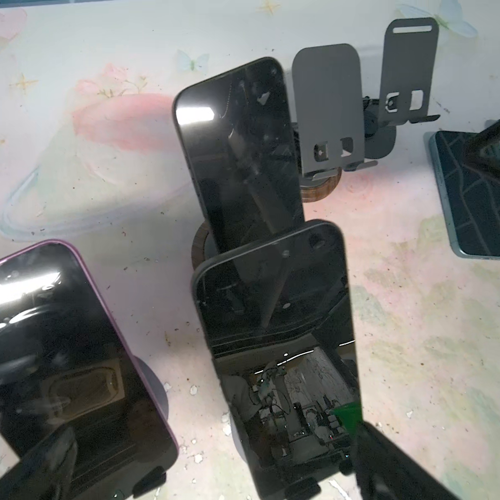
Across the image, toward the purple-rimmed phone at (x=39, y=346), which way does the glossy black phone at (x=276, y=346) need to go? Left or right?
A: left
B: right
A

gripper goes 11 cm forward, fingertips past the purple-rimmed phone at (x=39, y=346)?
A: No
B: Yes
B

